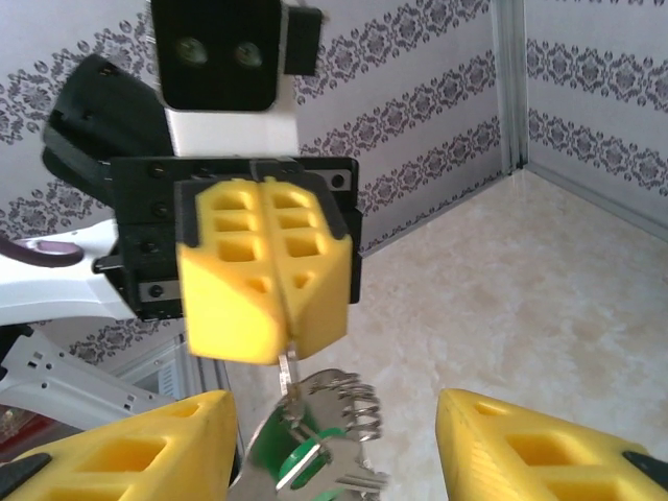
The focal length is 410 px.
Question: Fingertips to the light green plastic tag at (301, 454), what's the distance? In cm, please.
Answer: 1.7 cm

